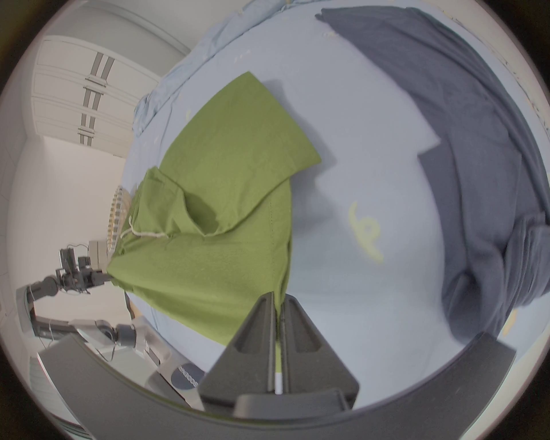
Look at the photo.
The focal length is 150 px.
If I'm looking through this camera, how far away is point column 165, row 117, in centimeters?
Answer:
40.8
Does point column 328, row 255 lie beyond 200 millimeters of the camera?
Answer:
no
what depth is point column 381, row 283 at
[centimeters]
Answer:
9.9
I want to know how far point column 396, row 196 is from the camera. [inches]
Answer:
3.9
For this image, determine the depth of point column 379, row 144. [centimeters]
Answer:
10.9
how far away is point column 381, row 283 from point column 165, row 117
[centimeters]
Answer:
72.8
